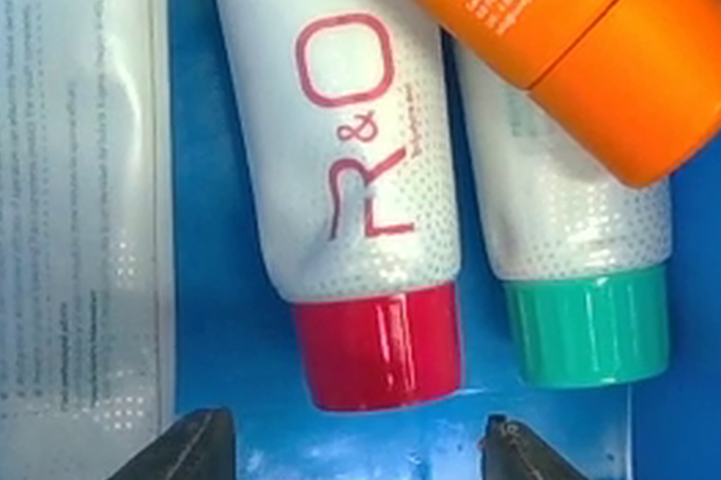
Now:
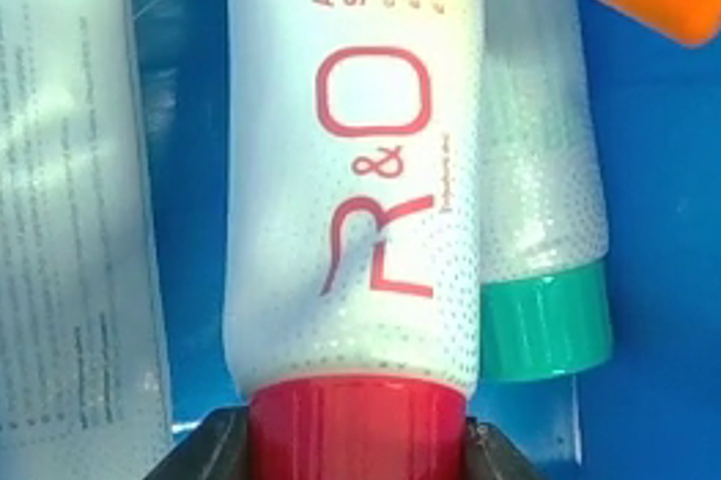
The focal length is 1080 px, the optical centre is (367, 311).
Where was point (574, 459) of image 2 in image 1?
[625, 478]
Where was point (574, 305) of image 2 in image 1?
[628, 310]
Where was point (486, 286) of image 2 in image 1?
[531, 283]
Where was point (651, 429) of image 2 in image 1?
[703, 453]
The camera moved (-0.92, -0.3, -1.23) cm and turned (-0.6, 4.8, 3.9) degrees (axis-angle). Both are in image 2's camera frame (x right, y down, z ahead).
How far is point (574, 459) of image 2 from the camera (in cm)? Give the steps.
Match in image 1: (625, 478)
Lens distortion: small
Corrected for the turn = (625, 478) rotated by (0.6, -4.8, -3.9) degrees = (541, 449)
Parallax in x = 541 - 574 = -33 px
Pixels from centre = 541 - 367 = 174 px
Depth = (focal length × move right - pixels from centre × move ahead) / parallax = (1080 × (-0.92) - 174 × (-1.23)) / (-33) = (-993.6 - (-214.02)) / (-33) = -779.58 / (-33) = 23.6 cm
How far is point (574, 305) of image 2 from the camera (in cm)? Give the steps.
Match in image 1: (628, 310)
Lens distortion: small
Corrected for the turn = (628, 310) rotated by (0.6, -4.8, -3.9) degrees = (533, 284)
Parallax in x = 533 - 574 = -41 px
Pixels from centre = 533 - 367 = 166 px
Depth = (focal length × move right - pixels from centre × move ahead) / parallax = (1080 × (-0.92) - 166 × (-1.23)) / (-41) = (-993.6 - (-204.18)) / (-41) = -789.42 / (-41) = 19.3 cm
